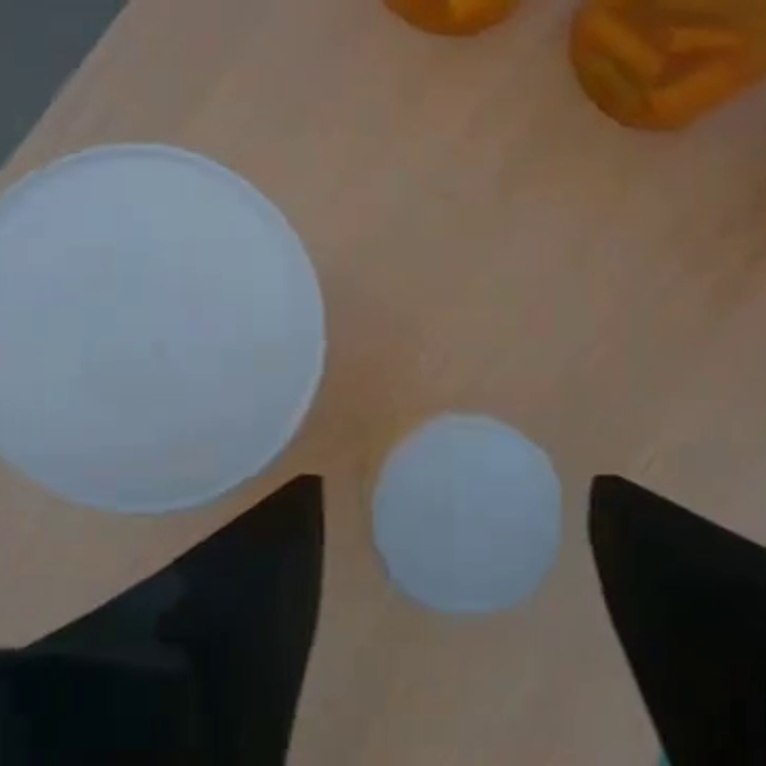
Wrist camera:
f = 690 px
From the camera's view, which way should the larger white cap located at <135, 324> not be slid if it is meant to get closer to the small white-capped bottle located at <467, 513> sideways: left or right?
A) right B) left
B)

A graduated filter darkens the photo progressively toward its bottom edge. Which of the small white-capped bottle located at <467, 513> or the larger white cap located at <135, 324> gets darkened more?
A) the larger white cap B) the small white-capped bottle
B)

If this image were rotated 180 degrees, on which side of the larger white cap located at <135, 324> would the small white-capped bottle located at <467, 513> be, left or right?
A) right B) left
B)

